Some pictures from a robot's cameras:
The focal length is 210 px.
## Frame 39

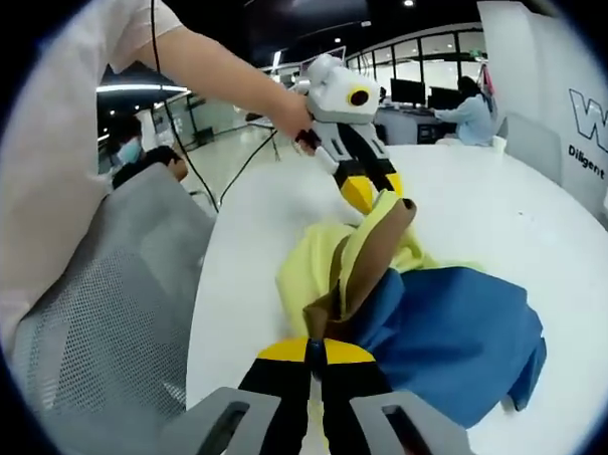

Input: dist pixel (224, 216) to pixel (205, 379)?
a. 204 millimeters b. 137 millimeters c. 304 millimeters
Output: c.
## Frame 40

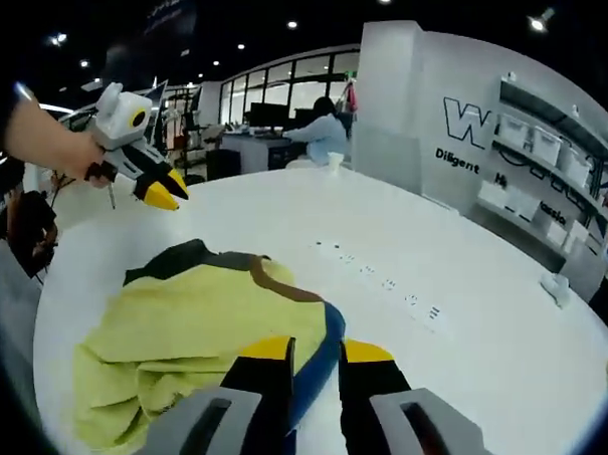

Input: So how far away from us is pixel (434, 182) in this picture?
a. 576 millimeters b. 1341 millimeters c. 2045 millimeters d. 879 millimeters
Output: c.
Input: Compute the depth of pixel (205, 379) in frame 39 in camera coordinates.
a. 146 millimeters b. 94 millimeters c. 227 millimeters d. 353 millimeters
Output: a.
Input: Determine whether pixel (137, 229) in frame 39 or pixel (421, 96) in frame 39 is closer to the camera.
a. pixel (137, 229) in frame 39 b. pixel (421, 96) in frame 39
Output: a.
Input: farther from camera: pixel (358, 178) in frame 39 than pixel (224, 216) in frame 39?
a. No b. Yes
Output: a.
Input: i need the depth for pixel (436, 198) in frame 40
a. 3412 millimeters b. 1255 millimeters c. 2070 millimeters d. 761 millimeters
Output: c.
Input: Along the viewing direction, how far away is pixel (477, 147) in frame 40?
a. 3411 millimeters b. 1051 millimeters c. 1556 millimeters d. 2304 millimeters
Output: c.
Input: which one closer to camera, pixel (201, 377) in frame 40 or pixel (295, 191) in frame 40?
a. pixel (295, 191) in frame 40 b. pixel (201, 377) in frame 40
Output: b.
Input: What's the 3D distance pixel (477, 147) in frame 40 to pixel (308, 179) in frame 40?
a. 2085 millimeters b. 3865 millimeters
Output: a.
